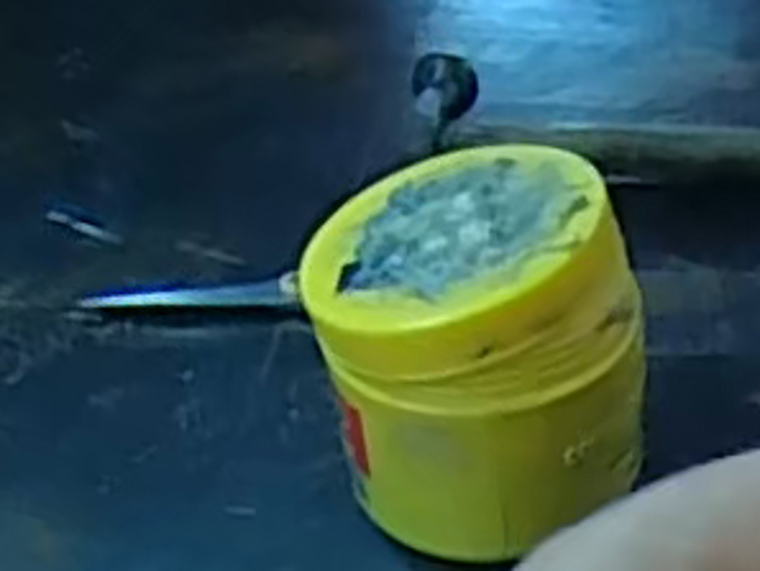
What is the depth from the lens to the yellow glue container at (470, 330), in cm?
46.8
